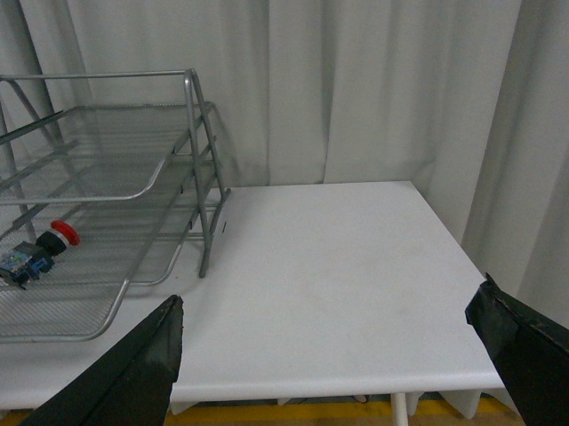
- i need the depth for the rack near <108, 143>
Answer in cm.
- about 65.5 cm
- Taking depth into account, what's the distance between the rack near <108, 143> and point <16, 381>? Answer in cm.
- about 42.5 cm
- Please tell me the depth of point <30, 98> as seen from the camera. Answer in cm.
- about 60.3 cm
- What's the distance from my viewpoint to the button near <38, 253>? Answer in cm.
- about 37.8 cm
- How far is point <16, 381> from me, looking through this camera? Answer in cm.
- about 37.0 cm
